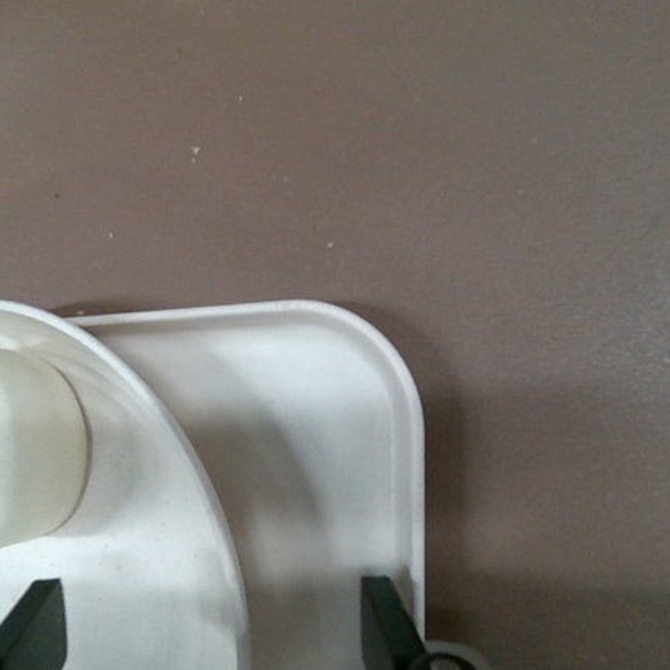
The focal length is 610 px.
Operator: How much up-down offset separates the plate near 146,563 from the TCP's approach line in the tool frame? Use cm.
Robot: up 0.3 cm
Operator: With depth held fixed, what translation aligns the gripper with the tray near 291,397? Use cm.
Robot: right 2.1 cm and up 5.4 cm
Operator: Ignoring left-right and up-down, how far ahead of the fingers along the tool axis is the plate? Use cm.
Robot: 1.5 cm
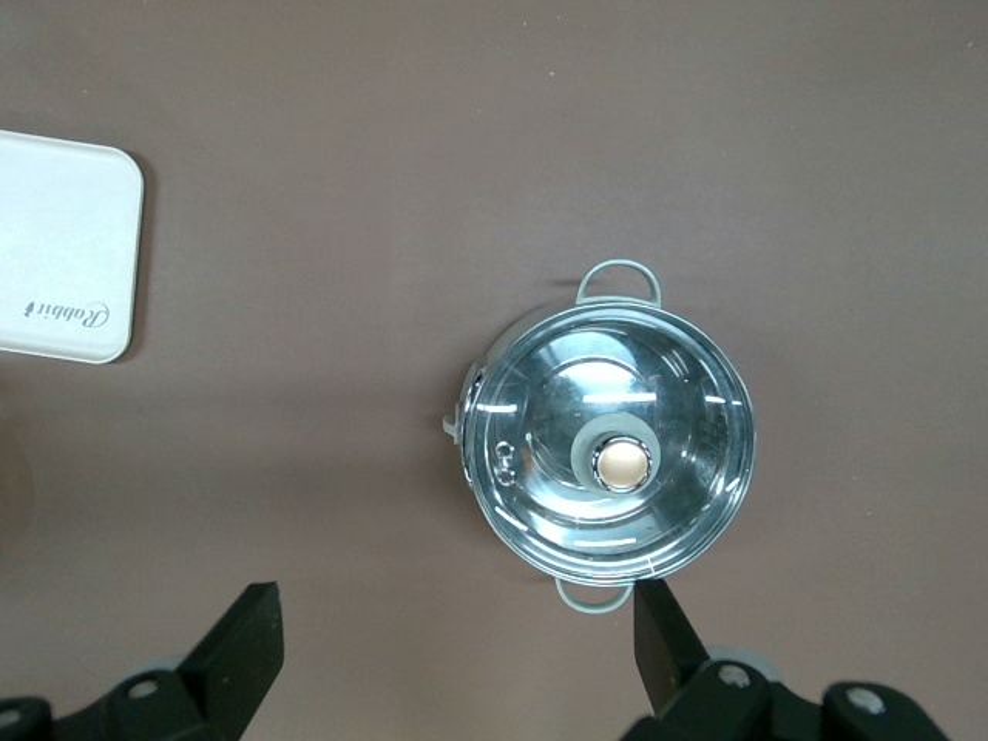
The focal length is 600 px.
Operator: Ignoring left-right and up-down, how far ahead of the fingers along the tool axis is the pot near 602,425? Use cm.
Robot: 29.8 cm
